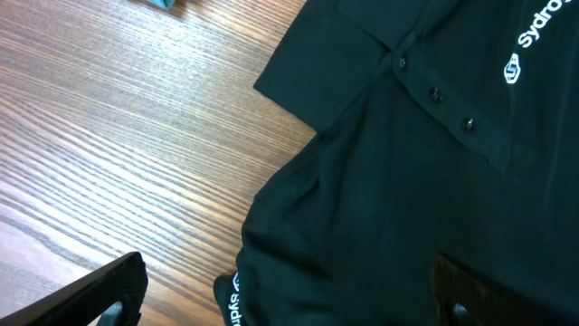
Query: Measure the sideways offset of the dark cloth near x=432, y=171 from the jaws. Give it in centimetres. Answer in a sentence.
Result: The sideways correction needed to align the end effector with the dark cloth near x=432, y=171 is 12.0cm to the right.
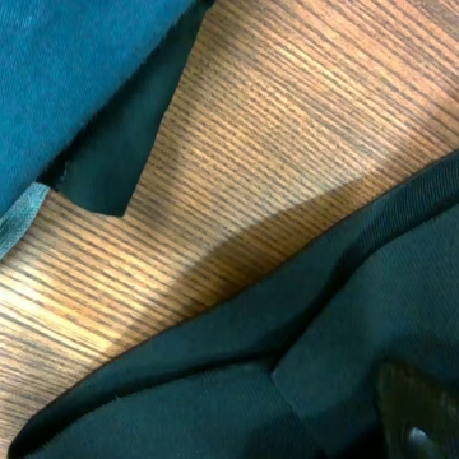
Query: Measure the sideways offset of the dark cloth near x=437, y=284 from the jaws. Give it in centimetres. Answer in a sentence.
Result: The sideways correction needed to align the end effector with the dark cloth near x=437, y=284 is 8.2cm to the right.
